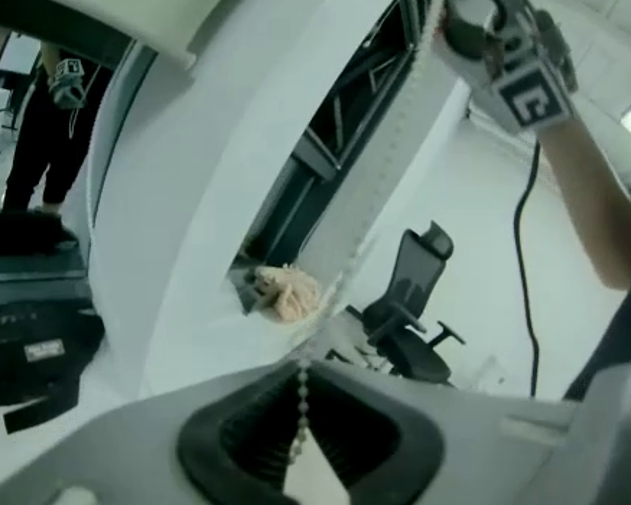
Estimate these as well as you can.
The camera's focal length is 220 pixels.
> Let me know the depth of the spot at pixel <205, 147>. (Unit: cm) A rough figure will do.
18 cm
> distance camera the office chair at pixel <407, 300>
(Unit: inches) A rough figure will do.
50 in
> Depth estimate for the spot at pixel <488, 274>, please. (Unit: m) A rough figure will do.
1.92 m
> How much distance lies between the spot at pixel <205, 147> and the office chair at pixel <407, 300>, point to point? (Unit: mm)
1343 mm
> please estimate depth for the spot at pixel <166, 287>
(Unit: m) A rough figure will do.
0.21 m
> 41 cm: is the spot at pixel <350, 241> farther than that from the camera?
yes
